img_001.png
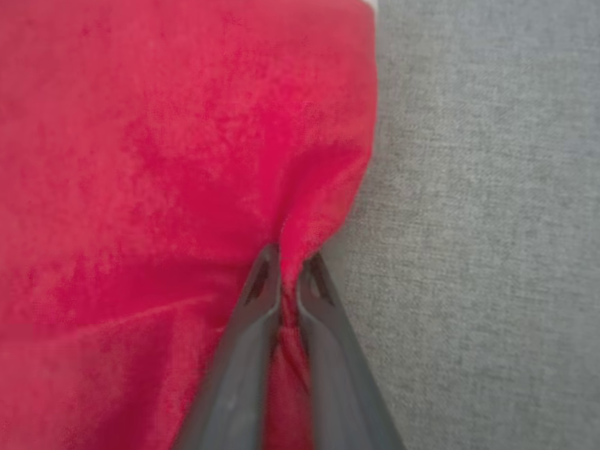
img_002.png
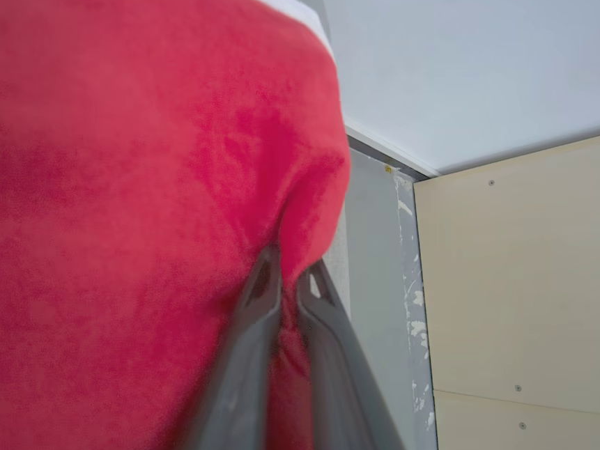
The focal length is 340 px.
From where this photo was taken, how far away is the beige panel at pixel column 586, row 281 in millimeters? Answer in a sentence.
The beige panel at pixel column 586, row 281 sits about 659 mm away.
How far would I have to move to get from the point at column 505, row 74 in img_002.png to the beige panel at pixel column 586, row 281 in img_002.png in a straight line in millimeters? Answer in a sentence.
They're about 441 mm apart.
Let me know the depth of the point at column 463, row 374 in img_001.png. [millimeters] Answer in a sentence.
The point at column 463, row 374 in img_001.png sits about 78 mm away.
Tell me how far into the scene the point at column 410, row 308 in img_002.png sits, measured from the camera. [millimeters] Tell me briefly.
Approximately 835 mm.
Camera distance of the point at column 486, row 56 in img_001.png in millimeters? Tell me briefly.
Approximately 92 mm.
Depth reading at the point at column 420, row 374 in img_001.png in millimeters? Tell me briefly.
Roughly 79 mm.
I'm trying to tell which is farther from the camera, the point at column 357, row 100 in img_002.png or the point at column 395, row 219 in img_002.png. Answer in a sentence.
The point at column 395, row 219 in img_002.png, it's more distant.
